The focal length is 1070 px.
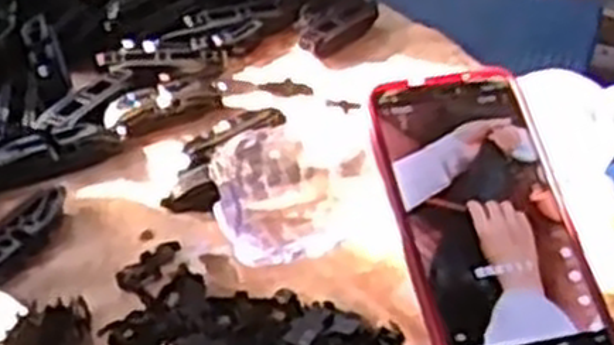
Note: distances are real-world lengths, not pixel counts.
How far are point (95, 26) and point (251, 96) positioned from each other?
121mm

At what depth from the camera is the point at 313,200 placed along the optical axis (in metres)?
0.536

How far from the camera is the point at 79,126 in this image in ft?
1.933

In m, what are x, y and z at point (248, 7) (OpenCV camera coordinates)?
(-0.038, -0.108, 0.708)

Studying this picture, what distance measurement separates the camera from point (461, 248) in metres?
0.458

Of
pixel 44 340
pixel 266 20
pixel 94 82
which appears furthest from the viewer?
pixel 266 20

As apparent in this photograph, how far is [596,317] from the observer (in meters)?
0.443

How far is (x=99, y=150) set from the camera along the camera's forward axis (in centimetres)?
58.2

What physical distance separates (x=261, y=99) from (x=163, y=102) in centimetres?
5.9

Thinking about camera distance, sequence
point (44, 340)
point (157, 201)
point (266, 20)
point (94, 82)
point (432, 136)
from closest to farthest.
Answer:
point (44, 340)
point (432, 136)
point (157, 201)
point (94, 82)
point (266, 20)

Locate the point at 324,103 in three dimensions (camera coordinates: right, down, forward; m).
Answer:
(0.011, -0.041, 0.638)

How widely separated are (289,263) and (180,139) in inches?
4.83

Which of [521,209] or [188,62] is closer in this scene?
[521,209]

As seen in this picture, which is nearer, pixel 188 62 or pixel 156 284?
pixel 156 284

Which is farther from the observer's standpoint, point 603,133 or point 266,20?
point 266,20

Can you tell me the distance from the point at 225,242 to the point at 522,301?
150 millimetres

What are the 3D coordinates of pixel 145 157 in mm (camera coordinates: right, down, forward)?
(-87, -8, 581)

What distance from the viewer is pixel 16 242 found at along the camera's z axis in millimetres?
505

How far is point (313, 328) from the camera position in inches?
17.25

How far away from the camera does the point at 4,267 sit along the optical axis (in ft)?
1.634

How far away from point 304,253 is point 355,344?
0.244 feet

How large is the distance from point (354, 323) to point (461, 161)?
87 millimetres

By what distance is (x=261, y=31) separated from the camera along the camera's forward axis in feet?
2.285
